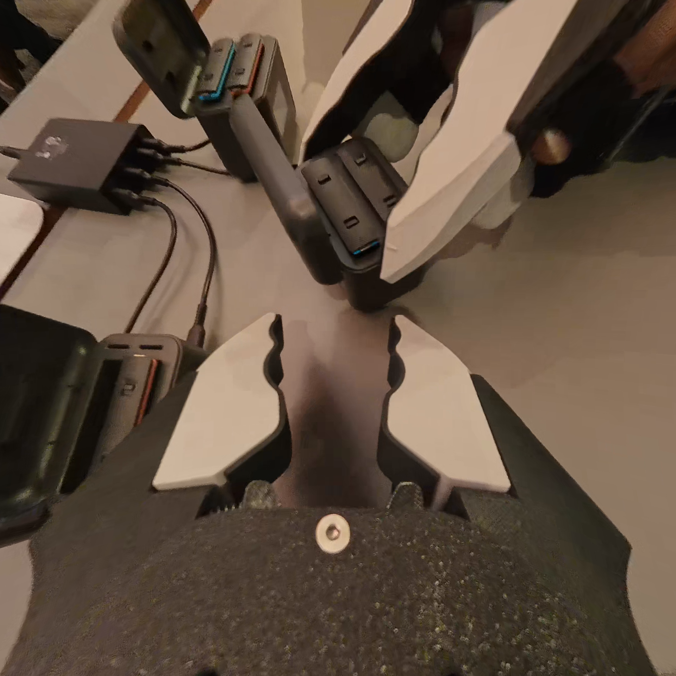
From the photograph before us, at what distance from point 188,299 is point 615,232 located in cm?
26.5

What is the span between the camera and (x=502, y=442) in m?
0.07

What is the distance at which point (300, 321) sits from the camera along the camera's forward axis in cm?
17.6

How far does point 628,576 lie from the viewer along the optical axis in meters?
0.12

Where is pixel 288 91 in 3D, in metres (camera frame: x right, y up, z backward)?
(-0.037, 0.184, -0.212)

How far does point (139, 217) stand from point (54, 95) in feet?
0.77

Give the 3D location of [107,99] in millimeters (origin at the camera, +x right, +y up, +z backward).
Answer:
(-234, 242, -287)

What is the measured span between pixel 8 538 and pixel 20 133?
1.267 ft

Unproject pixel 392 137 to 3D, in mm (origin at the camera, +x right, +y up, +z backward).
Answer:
(31, 113, -160)

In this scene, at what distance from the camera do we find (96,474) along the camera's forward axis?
0.06m

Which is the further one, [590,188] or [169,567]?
[590,188]

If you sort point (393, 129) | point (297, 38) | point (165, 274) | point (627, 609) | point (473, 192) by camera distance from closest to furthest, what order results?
point (627, 609) → point (473, 192) → point (393, 129) → point (165, 274) → point (297, 38)

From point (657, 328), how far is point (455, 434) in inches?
5.99

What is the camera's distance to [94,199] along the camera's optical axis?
21.8 centimetres

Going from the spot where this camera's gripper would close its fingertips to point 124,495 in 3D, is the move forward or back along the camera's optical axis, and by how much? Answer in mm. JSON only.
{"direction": "back", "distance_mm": 86}

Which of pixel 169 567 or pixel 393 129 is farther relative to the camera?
pixel 393 129

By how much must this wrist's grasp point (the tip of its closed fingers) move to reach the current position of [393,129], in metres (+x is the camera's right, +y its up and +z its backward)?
(0.031, 0.106, -0.013)

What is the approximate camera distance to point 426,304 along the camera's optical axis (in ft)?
0.55

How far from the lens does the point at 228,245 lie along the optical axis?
204 mm

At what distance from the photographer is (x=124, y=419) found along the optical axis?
0.375 feet

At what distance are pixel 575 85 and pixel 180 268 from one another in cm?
22.1

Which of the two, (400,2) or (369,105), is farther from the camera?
(369,105)

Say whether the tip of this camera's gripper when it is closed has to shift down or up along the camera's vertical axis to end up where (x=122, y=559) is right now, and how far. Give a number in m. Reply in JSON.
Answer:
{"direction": "down", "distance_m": 0.047}

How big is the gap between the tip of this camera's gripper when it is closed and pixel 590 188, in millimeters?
177

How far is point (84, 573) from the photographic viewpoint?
0.155 ft

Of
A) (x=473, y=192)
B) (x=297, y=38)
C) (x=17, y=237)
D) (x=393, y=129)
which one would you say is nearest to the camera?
(x=473, y=192)

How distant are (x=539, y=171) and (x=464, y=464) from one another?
0.642ft
